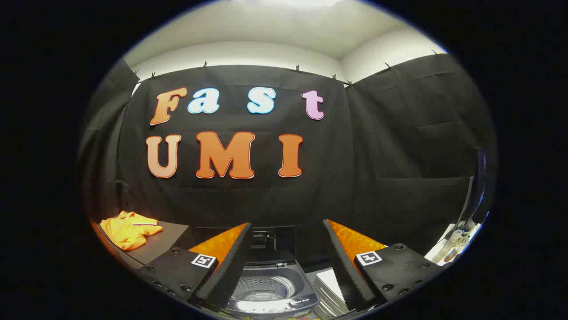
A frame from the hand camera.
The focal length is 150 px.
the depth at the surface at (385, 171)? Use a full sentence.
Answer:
The estimated depth of the surface at (385, 171) from the camera is 107.1 cm.
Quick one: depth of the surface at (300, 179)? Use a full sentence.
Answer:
The z-distance from the camera to the surface at (300, 179) is 110.3 cm.
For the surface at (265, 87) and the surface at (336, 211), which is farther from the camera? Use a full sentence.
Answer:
In this photo, of the surface at (265, 87) and the surface at (336, 211), the more distant one is the surface at (336, 211).
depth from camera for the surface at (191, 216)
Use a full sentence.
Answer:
The surface at (191, 216) lies at roughly 80.7 cm from the camera.
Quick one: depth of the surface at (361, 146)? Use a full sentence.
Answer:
Seen from the camera, the surface at (361, 146) lies at a depth of 128.1 cm.
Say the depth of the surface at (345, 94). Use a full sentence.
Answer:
Relative to the camera, the surface at (345, 94) sits at a depth of 138.3 cm.
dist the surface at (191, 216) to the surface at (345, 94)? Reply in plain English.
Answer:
Straight-line distance, the surface at (191, 216) to the surface at (345, 94): 198.1 cm.
